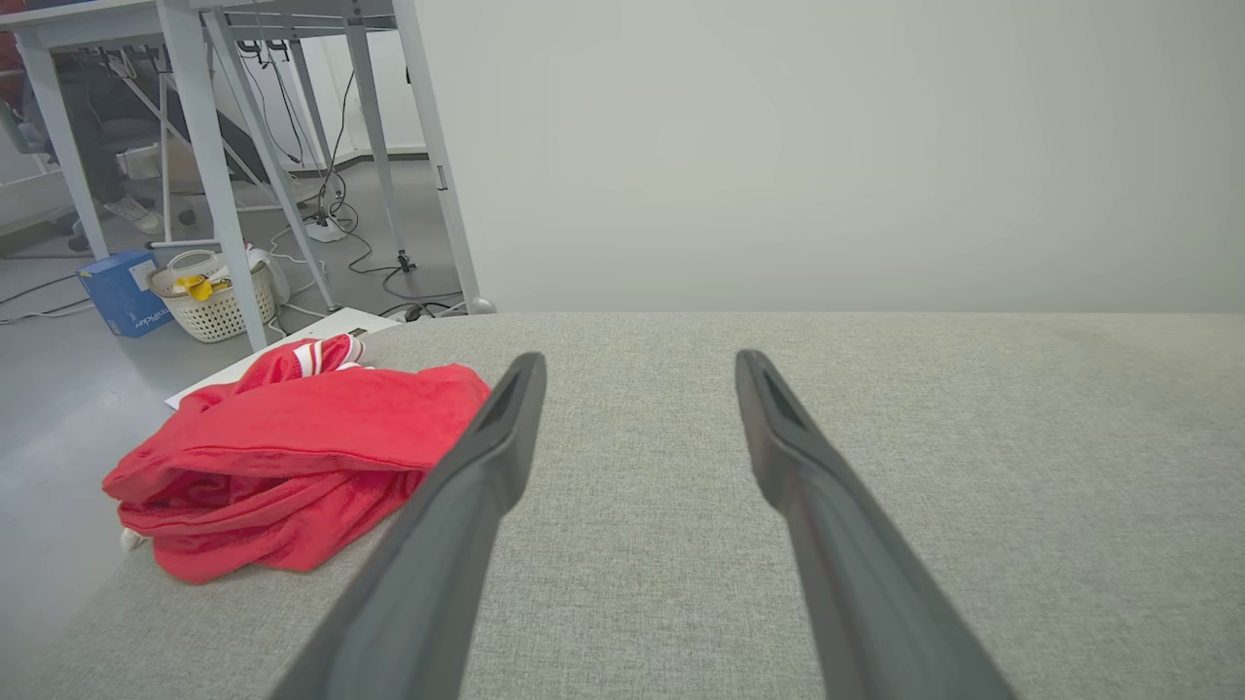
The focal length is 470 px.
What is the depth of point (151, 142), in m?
1.663
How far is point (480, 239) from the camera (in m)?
0.670
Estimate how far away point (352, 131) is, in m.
2.420
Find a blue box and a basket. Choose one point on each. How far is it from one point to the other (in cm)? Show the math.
Blue box: at (131, 307), depth ≈ 109.5 cm
Basket: at (209, 319), depth ≈ 104.2 cm
Difference across the image ≈ 25.6 cm
Depth difference = 109.5 − 104.2 = 5.3 cm
Total distance = √(difference across the image² + depth difference²) = √(25.6² + 5.3²) = 26.1 cm
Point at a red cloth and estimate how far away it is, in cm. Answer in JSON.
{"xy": [292, 453], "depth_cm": 21.9}
